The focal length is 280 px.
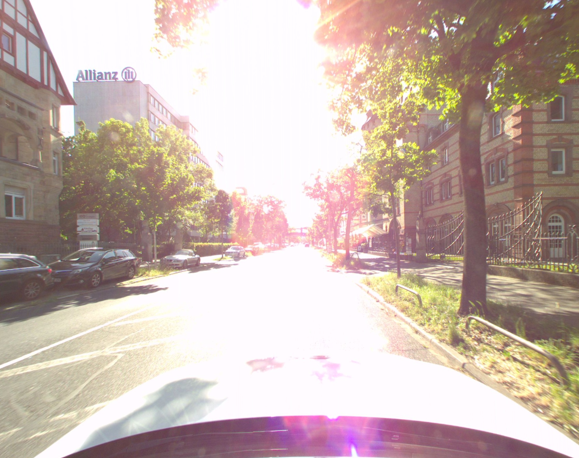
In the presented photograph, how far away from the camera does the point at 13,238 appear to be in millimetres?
17329

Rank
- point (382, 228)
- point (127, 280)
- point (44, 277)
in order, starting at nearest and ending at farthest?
1. point (44, 277)
2. point (127, 280)
3. point (382, 228)

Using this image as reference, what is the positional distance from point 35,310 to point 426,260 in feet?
56.9

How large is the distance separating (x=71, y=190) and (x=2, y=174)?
16.6m

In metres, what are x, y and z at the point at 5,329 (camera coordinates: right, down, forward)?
(-5.42, 1.91, 5.66)

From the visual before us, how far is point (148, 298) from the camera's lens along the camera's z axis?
867 cm

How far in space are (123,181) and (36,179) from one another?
7.26m

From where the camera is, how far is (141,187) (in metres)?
16.9

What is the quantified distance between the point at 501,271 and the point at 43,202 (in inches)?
1012

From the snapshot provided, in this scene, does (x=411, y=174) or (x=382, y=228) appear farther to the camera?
(x=382, y=228)

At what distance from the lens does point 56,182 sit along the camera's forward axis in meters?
22.6

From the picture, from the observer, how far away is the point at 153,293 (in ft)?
31.3

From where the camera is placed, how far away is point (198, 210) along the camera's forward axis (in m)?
37.5

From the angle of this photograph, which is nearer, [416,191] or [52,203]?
[52,203]

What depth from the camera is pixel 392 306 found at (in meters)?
6.37

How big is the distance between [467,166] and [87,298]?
430 inches

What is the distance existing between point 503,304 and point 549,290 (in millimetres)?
3070

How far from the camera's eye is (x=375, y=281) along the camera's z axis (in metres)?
9.47

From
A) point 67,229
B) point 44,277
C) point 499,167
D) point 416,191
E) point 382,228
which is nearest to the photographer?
point 44,277

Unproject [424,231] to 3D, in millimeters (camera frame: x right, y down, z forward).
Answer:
(8000, 191, 16331)

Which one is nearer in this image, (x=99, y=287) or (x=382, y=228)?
(x=99, y=287)

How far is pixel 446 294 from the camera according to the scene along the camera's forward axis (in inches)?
263

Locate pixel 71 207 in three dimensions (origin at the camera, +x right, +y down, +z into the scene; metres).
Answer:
(-24.49, -2.31, 33.74)
